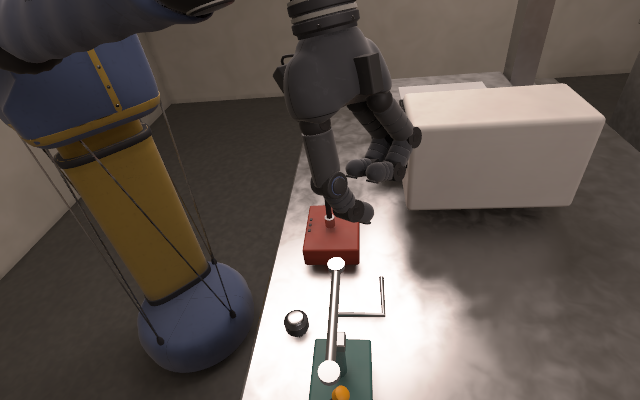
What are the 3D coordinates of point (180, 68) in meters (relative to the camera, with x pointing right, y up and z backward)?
(-1.576, 1.485, -4.087)

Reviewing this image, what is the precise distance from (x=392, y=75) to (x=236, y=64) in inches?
67.71

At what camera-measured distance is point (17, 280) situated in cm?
227.2

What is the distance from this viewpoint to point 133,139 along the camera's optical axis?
133.6cm

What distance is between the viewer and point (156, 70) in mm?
4079

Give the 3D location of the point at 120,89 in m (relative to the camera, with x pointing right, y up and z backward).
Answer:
(-0.569, 0.315, -1.031)

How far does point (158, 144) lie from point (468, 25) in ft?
10.72

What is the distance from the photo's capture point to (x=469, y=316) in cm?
81.9

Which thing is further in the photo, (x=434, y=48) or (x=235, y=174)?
(x=434, y=48)

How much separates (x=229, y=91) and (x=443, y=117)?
373.1 cm

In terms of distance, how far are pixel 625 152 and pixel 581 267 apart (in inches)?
24.69

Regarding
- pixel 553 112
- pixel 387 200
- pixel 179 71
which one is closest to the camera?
pixel 553 112

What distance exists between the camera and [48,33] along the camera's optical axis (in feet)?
1.27

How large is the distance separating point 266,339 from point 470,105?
0.77m

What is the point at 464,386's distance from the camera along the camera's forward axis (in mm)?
703

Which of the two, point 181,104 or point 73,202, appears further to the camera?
point 181,104

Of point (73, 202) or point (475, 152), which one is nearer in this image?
point (475, 152)

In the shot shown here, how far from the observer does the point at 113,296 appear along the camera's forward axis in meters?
2.09

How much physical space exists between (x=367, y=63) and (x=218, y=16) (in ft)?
13.12

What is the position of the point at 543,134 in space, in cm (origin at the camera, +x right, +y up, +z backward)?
(52.9, 15.5, -85.7)

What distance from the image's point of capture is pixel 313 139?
322 mm

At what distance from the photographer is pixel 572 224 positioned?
3.299ft

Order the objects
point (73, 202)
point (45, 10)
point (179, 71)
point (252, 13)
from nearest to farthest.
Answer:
point (45, 10) → point (73, 202) → point (252, 13) → point (179, 71)
